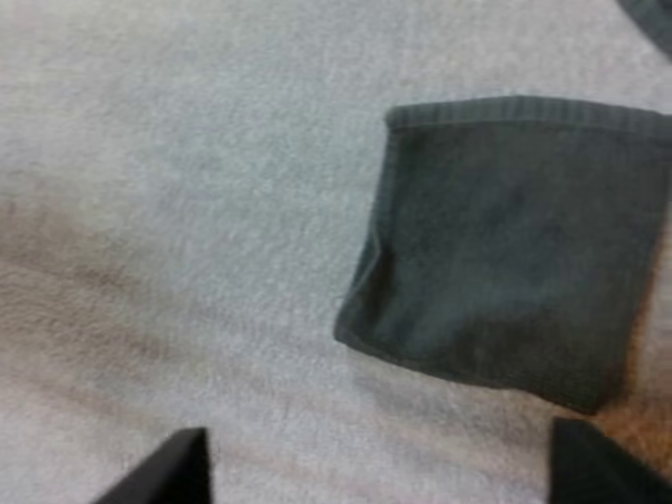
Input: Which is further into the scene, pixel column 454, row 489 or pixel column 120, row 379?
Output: Pixel column 120, row 379
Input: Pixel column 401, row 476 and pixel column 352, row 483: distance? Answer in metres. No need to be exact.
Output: 0.03m
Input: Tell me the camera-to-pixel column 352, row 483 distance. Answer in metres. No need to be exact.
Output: 0.36m
